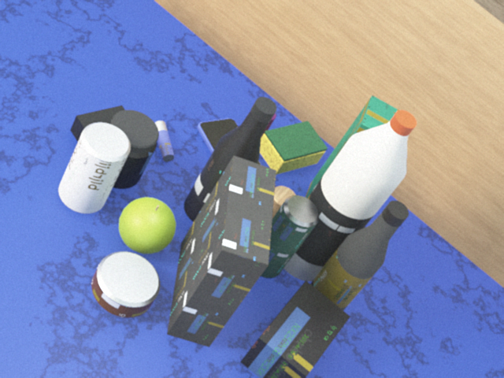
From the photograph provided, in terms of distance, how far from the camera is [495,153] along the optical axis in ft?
5.985

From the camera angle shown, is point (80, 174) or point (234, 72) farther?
point (234, 72)

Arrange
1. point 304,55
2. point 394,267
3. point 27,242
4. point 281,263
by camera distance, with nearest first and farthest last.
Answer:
point 27,242 → point 281,263 → point 394,267 → point 304,55

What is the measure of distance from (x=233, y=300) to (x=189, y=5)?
2.829 ft

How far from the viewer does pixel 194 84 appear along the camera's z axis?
1.702 meters

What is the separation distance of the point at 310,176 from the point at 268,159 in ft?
0.253

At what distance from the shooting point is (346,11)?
1.844 metres

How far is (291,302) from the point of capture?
1.417 metres

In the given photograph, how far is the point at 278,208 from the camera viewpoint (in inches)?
58.74

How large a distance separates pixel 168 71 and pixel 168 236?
0.374m

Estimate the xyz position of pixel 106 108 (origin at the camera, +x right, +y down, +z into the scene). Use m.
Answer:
(-0.217, -0.120, 1.593)

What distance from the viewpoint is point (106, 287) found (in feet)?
4.432

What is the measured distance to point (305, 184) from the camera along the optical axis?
1661 mm

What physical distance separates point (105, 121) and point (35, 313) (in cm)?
32.8

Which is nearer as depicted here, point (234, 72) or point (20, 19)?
point (20, 19)

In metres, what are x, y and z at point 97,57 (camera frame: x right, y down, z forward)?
(-0.239, -0.203, 1.652)

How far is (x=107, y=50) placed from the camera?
5.484 feet

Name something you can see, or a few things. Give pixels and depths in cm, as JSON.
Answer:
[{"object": "can", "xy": [94, 168], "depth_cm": 137.9}, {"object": "battery", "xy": [164, 142], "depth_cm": 157.2}]
